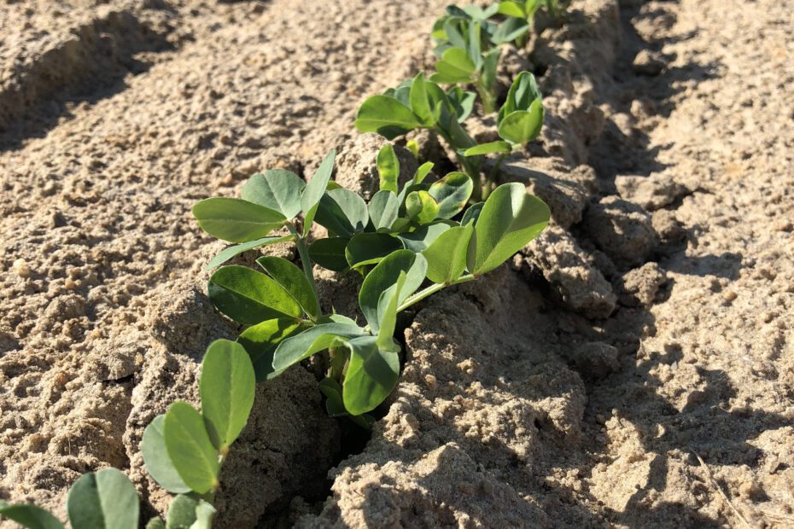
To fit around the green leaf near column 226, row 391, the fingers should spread 1.8 cm.
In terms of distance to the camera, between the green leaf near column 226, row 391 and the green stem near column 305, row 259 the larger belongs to the green stem.
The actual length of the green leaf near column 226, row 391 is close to 3.5 cm.
